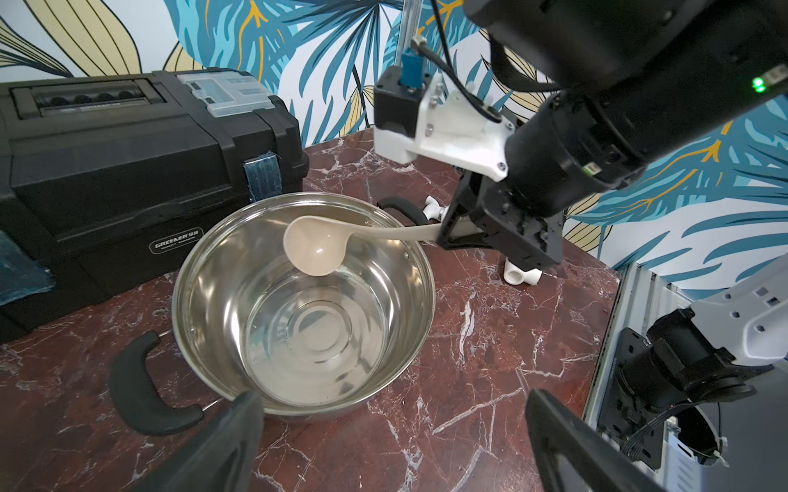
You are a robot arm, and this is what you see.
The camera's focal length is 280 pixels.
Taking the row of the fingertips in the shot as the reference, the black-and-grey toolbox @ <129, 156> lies above it.
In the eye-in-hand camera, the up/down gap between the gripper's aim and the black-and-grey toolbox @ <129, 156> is 3.6 centimetres up.
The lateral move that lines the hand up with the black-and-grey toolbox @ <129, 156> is 27.2 centimetres left.
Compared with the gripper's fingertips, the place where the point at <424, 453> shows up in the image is lower.
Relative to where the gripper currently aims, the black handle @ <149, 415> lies 16.5 centimetres left and 9.2 centimetres down.
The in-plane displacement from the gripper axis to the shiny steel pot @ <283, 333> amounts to 14.6 centimetres left and 17.7 centimetres down.
